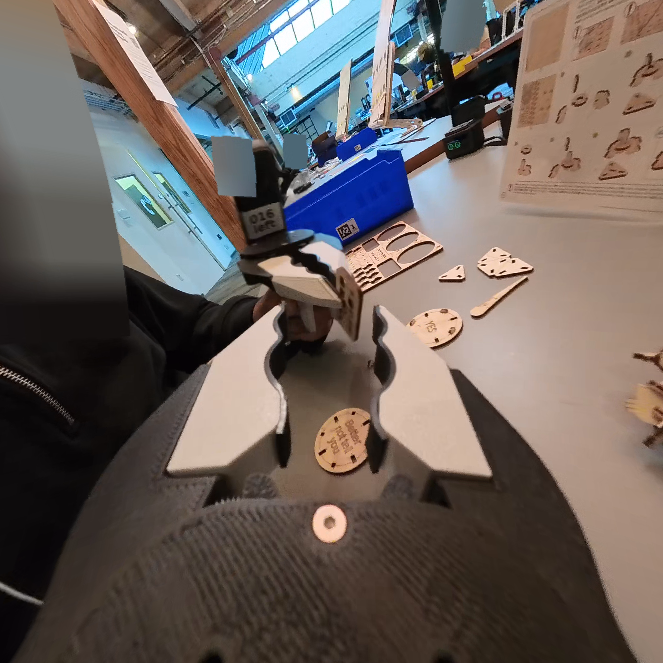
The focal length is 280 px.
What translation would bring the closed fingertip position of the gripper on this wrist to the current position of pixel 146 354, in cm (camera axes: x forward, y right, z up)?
(15.3, -20.3, -3.9)

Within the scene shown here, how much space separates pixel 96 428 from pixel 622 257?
1.464 feet

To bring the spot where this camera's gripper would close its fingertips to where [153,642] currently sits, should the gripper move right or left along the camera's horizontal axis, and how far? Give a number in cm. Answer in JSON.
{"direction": "left", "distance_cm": 2.4}

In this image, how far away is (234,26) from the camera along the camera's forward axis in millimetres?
4648

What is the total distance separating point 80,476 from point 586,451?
13.05 inches

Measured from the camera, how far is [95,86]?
12.541ft

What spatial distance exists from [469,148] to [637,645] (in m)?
0.752

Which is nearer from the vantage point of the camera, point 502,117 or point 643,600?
point 643,600

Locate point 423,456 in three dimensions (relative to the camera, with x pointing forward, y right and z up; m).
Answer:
(0.065, 0.022, -0.029)

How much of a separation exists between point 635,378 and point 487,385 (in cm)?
7.2

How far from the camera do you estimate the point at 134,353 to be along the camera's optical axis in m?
0.296

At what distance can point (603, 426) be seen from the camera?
0.143 metres

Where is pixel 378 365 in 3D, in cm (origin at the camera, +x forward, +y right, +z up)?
(11.1, 1.9, -1.4)

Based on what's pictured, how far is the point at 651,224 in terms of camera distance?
224 mm

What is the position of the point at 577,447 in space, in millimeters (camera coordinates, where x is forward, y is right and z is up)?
(142, 126, -59)

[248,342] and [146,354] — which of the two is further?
[146,354]

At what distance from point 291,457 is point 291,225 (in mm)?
435

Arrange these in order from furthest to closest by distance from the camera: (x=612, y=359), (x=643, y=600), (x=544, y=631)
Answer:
(x=612, y=359) → (x=643, y=600) → (x=544, y=631)

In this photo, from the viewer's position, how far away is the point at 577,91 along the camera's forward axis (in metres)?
0.247

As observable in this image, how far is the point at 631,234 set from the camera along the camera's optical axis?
0.227m

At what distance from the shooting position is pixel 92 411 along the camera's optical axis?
0.241 m

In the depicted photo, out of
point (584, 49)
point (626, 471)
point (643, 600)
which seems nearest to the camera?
point (643, 600)

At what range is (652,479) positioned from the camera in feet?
0.396

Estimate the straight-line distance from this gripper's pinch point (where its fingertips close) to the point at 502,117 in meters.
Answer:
0.655

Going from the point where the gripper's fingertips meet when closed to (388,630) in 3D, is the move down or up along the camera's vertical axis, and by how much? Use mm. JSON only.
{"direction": "down", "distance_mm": 56}

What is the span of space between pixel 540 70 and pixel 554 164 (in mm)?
89

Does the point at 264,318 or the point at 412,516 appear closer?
the point at 412,516
